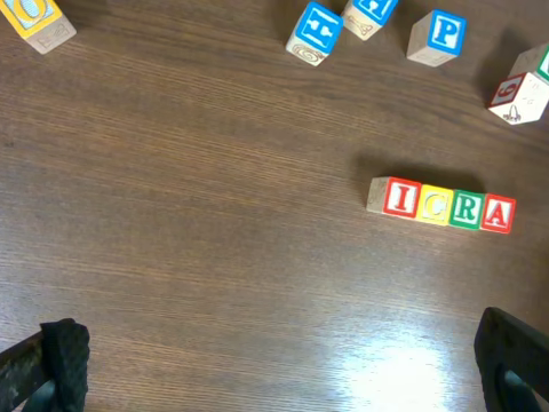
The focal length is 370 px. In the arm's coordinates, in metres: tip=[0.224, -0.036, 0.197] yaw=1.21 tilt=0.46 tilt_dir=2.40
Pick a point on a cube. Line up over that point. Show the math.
Cube: at (34, 16)
Spot straight below the gripper: (220, 239)
Offset right in the picture ≈ -0.124 m
Offset up in the picture ≈ 0.151 m
Picture right, in the arm's axes = (cos(yaw), sin(yaw)) = (cos(1.21), sin(1.21)) = (0.353, 0.936)
Picture up, in the arm's axes = (-sin(yaw), cos(yaw)) = (-0.936, 0.353)
Move = offset right × picture right + offset up × picture up = -0.124 × (0.353, 0.936) + 0.151 × (-0.936, 0.353) = (-0.185, -0.063) m
Goal = tip + move = (0.224, -0.036) + (-0.185, -0.063) = (0.039, -0.099) m
Length of the move = √((-0.185)² + (-0.063)²) = 0.195 m
Lined up already (within 0.02 m)? 0.195 ≥ 0.02, so no
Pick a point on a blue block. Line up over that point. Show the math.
Blue block: at (446, 36)
Spot straight below the gripper: (220, 239)
Offset right in the picture ≈ 0.177 m
Offset up in the picture ≈ 0.166 m
Picture right, in the arm's axes = (cos(yaw), sin(yaw)) = (cos(1.21), sin(1.21)) = (0.353, 0.936)
Picture up, in the arm's axes = (-sin(yaw), cos(yaw)) = (-0.936, 0.353)
Move = offset right × picture right + offset up × picture up = 0.177 × (0.353, 0.936) + 0.166 × (-0.936, 0.353) = (-0.093, 0.224) m
Goal = tip + move = (0.224, -0.036) + (-0.093, 0.224) = (0.131, 0.188) m
Length of the move = √((-0.093)² + 0.224²) = 0.243 m
Lined up already (within 0.02 m)? 0.243 ≥ 0.02, so no
